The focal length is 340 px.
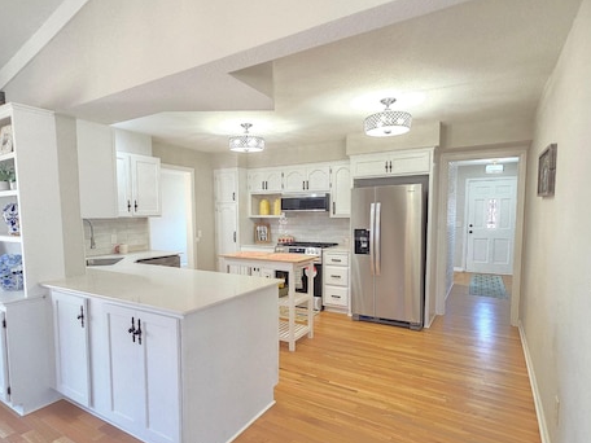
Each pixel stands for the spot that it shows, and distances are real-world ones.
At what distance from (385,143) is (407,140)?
0.26 metres

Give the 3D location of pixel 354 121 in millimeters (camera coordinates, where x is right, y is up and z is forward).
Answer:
(649, 1107, 3958)

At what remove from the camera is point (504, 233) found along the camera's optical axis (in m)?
7.47

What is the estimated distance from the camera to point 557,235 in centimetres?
205

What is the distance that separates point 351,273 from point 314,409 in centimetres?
225

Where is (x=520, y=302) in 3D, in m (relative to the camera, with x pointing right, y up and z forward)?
(2.65, -0.98, 4.14)

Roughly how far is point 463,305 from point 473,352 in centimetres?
192

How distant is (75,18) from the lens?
2.23m

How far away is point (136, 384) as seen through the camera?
72.3 inches

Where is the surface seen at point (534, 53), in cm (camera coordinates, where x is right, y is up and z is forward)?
(154, 107, 238)

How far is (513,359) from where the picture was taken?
10.6 feet

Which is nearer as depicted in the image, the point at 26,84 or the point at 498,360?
the point at 26,84

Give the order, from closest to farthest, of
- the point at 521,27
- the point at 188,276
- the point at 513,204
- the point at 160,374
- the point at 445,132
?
the point at 160,374 → the point at 521,27 → the point at 188,276 → the point at 445,132 → the point at 513,204

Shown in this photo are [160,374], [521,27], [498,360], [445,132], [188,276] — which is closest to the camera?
[160,374]

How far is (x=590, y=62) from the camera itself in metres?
1.61

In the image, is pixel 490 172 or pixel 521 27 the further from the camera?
pixel 490 172

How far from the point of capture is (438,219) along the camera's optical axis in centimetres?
442

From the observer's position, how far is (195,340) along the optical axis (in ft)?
5.64

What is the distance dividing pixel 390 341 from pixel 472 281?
4.03 m

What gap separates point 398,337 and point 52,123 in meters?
3.75

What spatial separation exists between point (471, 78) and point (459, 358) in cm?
245

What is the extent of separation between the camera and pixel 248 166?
562cm

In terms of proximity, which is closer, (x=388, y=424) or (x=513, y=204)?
(x=388, y=424)
